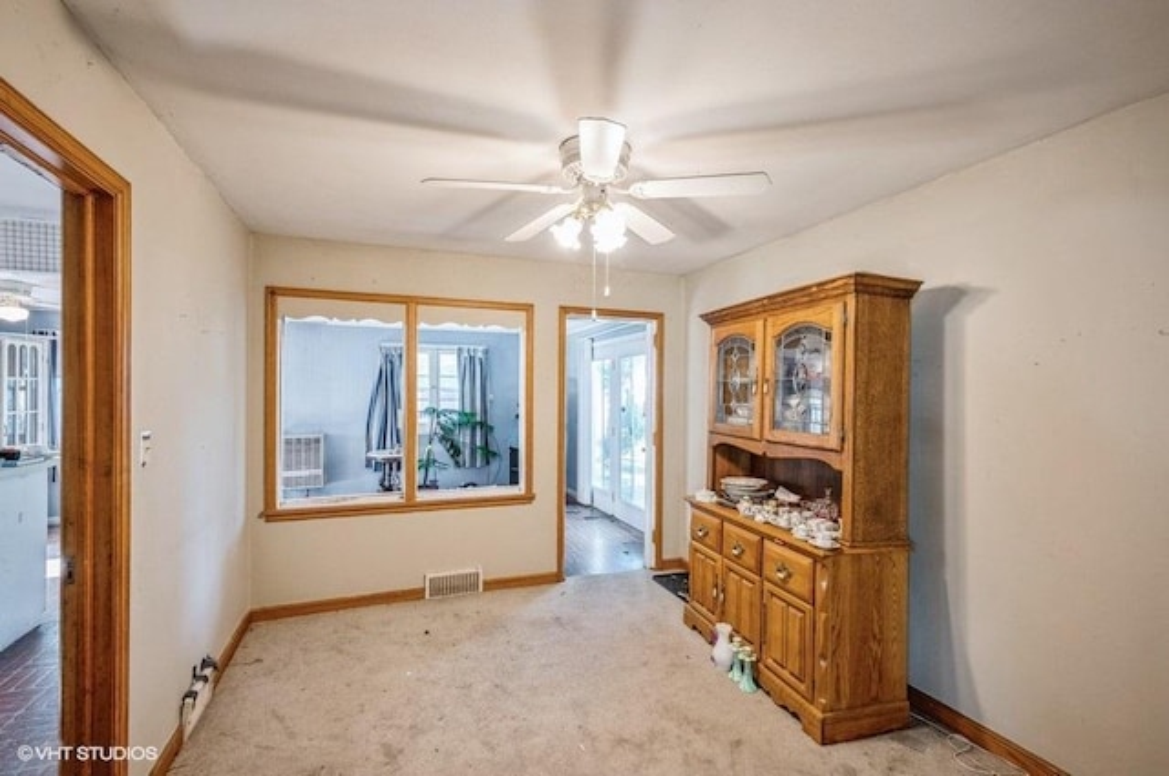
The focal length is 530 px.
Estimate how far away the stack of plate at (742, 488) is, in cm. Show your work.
Edges: (719, 488), (772, 488)
Real size ≈ 30.7 cm
Size in the image = 772 − 719 = 53 px
Depth = focal length × real size ÷ size in the image = 530 × 30.7 ÷ 53 = 307.0 cm
